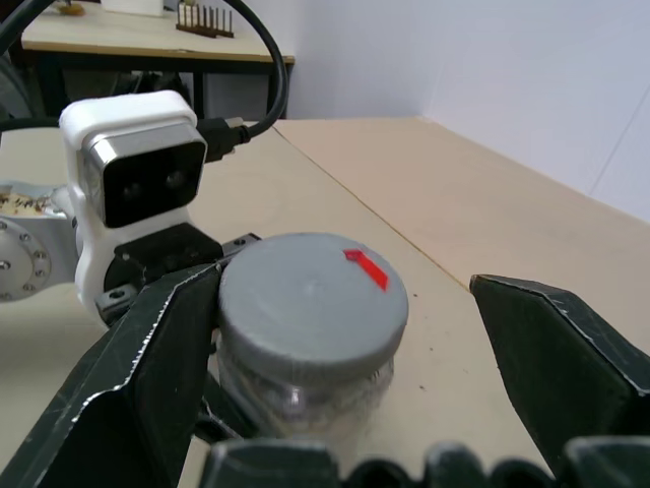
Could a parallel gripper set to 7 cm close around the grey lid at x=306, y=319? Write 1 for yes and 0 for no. 1
